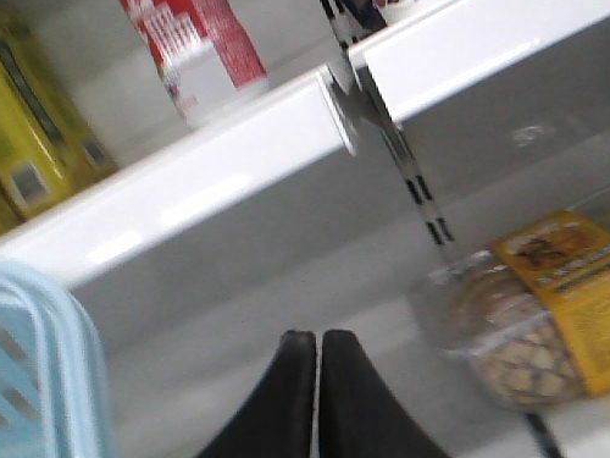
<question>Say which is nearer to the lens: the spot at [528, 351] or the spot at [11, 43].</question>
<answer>the spot at [528, 351]</answer>
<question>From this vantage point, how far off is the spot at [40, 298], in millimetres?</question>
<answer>266 millimeters</answer>
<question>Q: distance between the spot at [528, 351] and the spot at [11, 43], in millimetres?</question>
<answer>510 millimeters</answer>
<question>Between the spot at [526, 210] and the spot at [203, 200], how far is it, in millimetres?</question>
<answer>415 millimeters</answer>
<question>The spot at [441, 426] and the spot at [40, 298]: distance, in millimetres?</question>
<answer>343 millimeters</answer>
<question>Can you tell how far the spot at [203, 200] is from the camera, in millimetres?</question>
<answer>278 millimeters</answer>
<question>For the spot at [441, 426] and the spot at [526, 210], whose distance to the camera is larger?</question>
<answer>the spot at [526, 210]</answer>
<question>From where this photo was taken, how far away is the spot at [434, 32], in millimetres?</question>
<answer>233 millimeters</answer>
